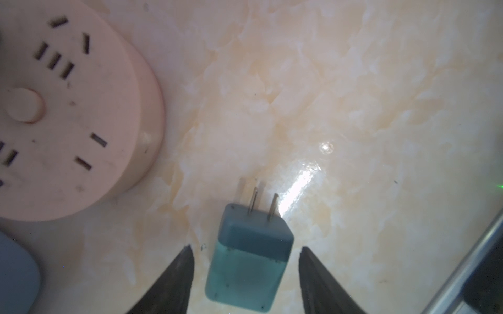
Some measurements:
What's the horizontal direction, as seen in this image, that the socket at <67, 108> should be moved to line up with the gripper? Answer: Right.
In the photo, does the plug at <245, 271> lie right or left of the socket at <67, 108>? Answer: Right.
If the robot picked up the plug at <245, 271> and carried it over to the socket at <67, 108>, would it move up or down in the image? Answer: Up.
